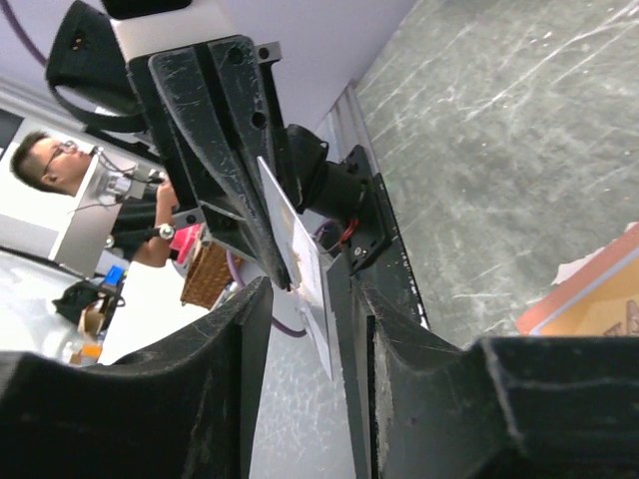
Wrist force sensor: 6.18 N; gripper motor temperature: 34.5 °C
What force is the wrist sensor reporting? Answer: It reports 6.18 N.
Where along the depth axis is the white card seen at (298, 244), counting from the camera, in m? Leave out the unit. Answer: 0.13
Point (37, 261) to the white card seen at (298, 244), how far, in m? Leave out the unit. Answer: 3.71
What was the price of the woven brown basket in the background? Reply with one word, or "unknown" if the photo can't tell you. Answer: Unknown
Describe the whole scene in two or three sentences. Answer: Black gripper fingers reach in from the bottom of the view, close to a thin, pale card-like object beside dark mechanical parts. A worn grey surface fills much of the right side, with an orange and tan flat item near the edge. In the tilted background, a person wearing glasses is near some equipment, with a woven brown basket nearby.
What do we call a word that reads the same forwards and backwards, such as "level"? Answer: A word that reads the same in both directions is called a palindrome.
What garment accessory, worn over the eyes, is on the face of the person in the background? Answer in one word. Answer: Glasses
